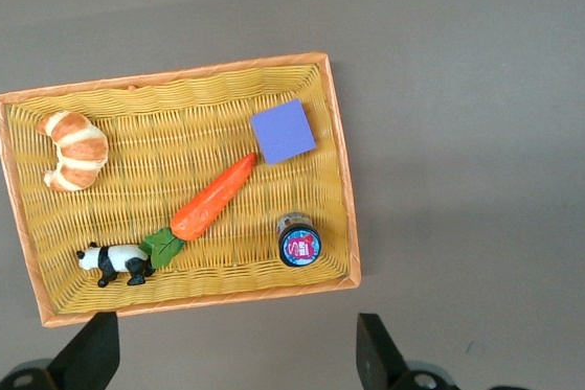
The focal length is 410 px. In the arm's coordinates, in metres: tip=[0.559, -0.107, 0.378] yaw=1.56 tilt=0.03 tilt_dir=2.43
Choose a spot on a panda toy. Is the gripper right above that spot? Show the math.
Panda toy: at (124, 257)
Where the gripper would land: (250, 213)
Error right in the picture ≈ -0.160 m
Error up in the picture ≈ -0.050 m
Picture right, in the arm's axes = (cos(yaw), sin(yaw)) = (cos(1.56), sin(1.56)) = (0.011, 1.000)
Picture up, in the arm's axes = (-sin(yaw), cos(yaw)) = (-1.000, 0.011)
Move = error right × picture right + error up × picture up = -0.160 × (0.011, 1.000) + (-0.050) × (-1.000, 0.011) = (0.048, -0.161) m
Target = tip + move = (0.559, -0.107) + (0.048, -0.161) = (0.607, -0.268) m
Length of the move = √(0.048² + (-0.161)²) = 0.168 m
Lined up (within 0.02 m)? 0.168 ≥ 0.02, so no
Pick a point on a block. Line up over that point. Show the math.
Block: at (282, 128)
Where the gripper would land: (250, 213)
Error right in the picture ≈ 0.040 m
Error up in the picture ≈ 0.105 m
Picture right, in the arm's axes = (cos(yaw), sin(yaw)) = (cos(1.56), sin(1.56)) = (0.011, 1.000)
Picture up, in the arm's axes = (-sin(yaw), cos(yaw)) = (-1.000, 0.011)
Move = error right × picture right + error up × picture up = 0.040 × (0.011, 1.000) + 0.105 × (-1.000, 0.011) = (-0.105, 0.041) m
Target = tip + move = (0.559, -0.107) + (-0.105, 0.041) = (0.454, -0.066) m
Length of the move = √((-0.105)² + 0.041²) = 0.113 m
Lined up to begin with (within 0.02 m)? 0.113 ≥ 0.02, so no
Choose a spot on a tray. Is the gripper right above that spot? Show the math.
Tray: at (177, 127)
Where the gripper would land: (250, 213)
Error right in the picture ≈ -0.092 m
Error up in the picture ≈ 0.114 m
Picture right, in the arm's axes = (cos(yaw), sin(yaw)) = (cos(1.56), sin(1.56)) = (0.011, 1.000)
Picture up, in the arm's axes = (-sin(yaw), cos(yaw)) = (-1.000, 0.011)
Move = error right × picture right + error up × picture up = -0.092 × (0.011, 1.000) + 0.114 × (-1.000, 0.011) = (-0.115, -0.091) m
Target = tip + move = (0.559, -0.107) + (-0.115, -0.091) = (0.444, -0.198) m
Length of the move = √((-0.115)² + (-0.091)²) = 0.147 m
Lined up (within 0.02 m)? 0.147 ≥ 0.02, so no
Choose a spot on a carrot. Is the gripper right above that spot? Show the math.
Carrot: at (188, 224)
Where the gripper would land: (250, 213)
Error right in the picture ≈ -0.075 m
Error up in the picture ≈ -0.007 m
Picture right, in the arm's axes = (cos(yaw), sin(yaw)) = (cos(1.56), sin(1.56)) = (0.011, 1.000)
Picture up, in the arm's axes = (-sin(yaw), cos(yaw)) = (-1.000, 0.011)
Move = error right × picture right + error up × picture up = -0.075 × (0.011, 1.000) + (-0.007) × (-1.000, 0.011) = (0.006, -0.075) m
Target = tip + move = (0.559, -0.107) + (0.006, -0.075) = (0.565, -0.182) m
Length of the move = √(0.006² + (-0.075)²) = 0.075 m
Lined up (within 0.02 m)? 0.075 ≥ 0.02, so no
